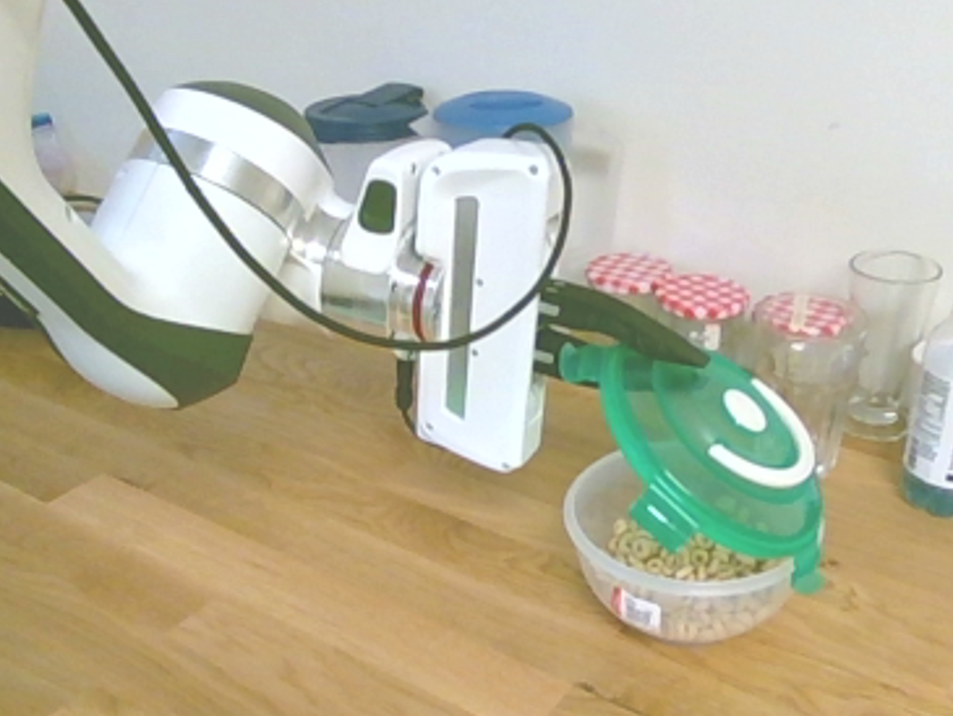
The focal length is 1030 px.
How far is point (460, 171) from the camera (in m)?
0.557
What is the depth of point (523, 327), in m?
0.596
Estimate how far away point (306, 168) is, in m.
0.568
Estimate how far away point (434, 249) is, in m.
0.590
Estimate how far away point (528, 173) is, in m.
0.550
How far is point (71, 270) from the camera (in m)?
0.452
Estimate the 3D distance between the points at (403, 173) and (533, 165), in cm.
7.5
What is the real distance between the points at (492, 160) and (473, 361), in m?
0.125
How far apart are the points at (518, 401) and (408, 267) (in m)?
0.102
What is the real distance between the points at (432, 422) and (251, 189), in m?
0.184
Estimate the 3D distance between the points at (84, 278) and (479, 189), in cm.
20.5
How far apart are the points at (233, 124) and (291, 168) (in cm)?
3.7
